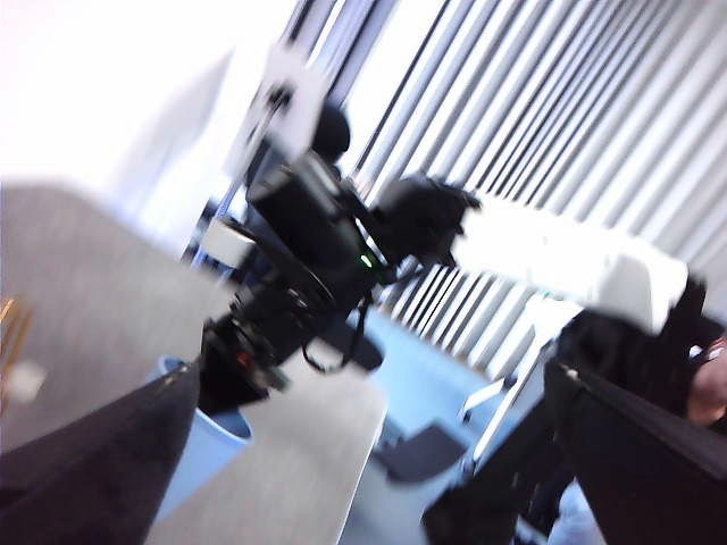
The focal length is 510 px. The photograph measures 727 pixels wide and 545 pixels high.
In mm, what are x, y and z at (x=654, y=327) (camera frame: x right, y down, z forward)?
(224, 43, 411)

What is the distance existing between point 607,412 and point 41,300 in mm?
776

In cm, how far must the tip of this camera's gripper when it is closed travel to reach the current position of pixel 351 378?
83.8

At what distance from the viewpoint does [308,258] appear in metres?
0.374

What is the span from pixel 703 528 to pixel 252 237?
0.339 m

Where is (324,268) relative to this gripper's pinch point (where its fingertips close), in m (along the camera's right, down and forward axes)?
(-0.035, -0.030, 0.247)

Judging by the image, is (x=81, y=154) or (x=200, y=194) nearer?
(x=81, y=154)

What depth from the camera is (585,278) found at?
416mm

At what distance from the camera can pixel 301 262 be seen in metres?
0.376

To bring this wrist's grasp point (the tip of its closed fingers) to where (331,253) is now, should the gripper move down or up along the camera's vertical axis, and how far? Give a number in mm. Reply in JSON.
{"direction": "up", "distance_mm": 41}

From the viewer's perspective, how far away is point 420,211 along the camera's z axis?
39.0 cm

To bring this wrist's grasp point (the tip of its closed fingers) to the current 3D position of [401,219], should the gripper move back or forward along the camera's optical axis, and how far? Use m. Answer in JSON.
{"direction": "forward", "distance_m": 0.260}

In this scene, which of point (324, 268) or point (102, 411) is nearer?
point (102, 411)

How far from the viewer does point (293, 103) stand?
133.3 cm

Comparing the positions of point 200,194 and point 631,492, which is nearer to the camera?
point 631,492

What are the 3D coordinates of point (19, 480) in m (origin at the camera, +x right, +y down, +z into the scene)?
(-0.053, 0.031, 0.077)

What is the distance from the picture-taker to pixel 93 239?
2.984ft

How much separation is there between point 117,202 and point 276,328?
103.4 centimetres

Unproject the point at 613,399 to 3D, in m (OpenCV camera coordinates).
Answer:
(0.049, 0.026, 0.106)

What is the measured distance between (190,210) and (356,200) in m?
1.331

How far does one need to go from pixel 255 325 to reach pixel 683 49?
3.098 m

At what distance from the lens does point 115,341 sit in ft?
2.318

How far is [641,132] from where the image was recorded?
279.4cm

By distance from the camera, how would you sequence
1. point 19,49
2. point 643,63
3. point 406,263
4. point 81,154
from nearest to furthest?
point 406,263, point 19,49, point 81,154, point 643,63

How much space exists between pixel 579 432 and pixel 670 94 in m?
3.177

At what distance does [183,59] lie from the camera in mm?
1148

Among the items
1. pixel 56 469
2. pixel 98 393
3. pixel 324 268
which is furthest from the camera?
pixel 98 393
